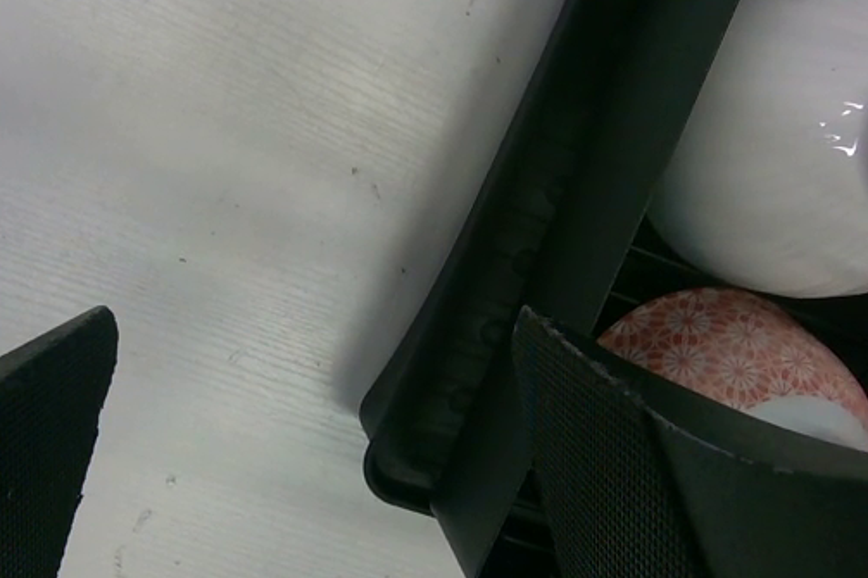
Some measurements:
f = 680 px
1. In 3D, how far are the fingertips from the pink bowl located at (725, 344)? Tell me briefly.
Close to 148 millimeters.
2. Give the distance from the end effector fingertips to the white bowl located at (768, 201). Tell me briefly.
Approximately 147 millimeters.
